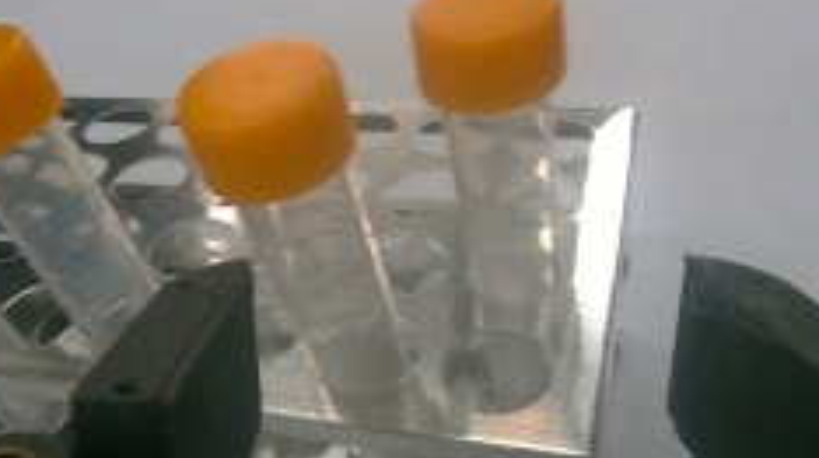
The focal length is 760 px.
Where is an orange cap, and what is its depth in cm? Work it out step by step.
Pixel: (488, 19)
Edge pixels: (414, 48), (561, 39)
Size in pixels = √((561 − 414)² + (48 − 39)²) = 147 px
Actual size ≈ 1.9 cm
Depth = focal length × actual size ÷ size in pixels = 760 × 1.9 ÷ 147 = 9.8 cm
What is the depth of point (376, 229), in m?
0.158
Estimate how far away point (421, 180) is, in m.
0.177
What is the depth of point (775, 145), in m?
0.284
